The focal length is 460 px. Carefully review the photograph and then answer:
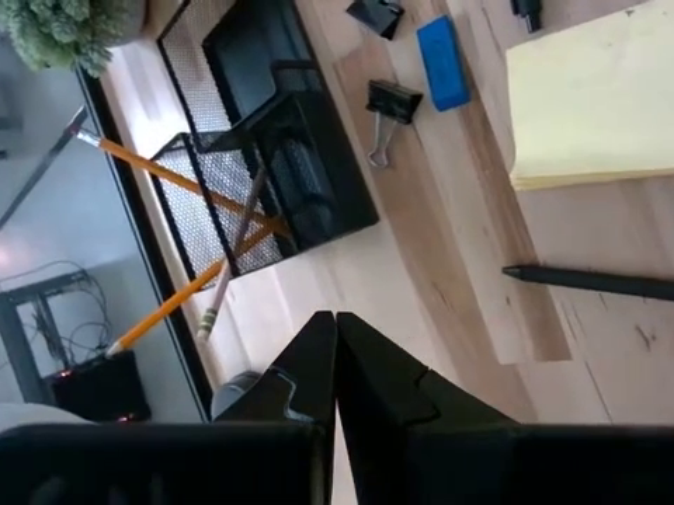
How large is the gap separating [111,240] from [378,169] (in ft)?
8.549

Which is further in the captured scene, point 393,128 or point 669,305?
point 393,128

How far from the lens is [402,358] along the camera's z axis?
0.259ft

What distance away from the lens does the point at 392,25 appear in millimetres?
284

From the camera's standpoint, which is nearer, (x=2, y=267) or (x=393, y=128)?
(x=393, y=128)

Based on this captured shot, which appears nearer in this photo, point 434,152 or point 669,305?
point 669,305

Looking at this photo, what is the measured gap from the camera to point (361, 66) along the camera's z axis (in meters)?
0.310

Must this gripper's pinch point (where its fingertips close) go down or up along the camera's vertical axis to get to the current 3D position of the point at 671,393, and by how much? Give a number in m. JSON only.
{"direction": "down", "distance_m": 0.053}

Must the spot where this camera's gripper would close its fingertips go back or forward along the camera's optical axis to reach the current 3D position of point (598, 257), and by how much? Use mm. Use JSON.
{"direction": "forward", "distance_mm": 141}

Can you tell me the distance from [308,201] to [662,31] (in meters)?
0.223

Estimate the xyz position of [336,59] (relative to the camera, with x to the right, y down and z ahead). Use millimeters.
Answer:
(-1, -136, 321)

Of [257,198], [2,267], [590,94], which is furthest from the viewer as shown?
[2,267]

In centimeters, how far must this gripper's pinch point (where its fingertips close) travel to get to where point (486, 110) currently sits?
20.5

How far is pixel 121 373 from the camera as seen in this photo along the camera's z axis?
2.761 m

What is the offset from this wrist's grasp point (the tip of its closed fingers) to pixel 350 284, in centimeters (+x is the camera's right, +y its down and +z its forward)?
(0.8, 0.5, 25.3)

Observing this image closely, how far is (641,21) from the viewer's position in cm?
21.5

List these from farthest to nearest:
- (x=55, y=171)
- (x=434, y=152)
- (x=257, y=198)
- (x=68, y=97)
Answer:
(x=55, y=171) → (x=68, y=97) → (x=257, y=198) → (x=434, y=152)

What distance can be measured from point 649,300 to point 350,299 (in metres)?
0.195

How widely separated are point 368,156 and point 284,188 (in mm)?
69

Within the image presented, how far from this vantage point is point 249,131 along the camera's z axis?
0.333 metres

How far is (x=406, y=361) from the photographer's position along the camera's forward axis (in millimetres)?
77

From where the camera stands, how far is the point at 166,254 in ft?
1.740

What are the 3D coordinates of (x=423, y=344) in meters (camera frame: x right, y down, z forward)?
(0.062, 0.067, 0.335)

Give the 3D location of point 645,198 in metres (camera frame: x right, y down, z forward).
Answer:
(0.149, -0.026, 0.232)

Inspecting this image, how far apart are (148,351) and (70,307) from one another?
787 millimetres

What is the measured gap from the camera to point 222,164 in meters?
0.309

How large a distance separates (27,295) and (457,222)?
3303 millimetres
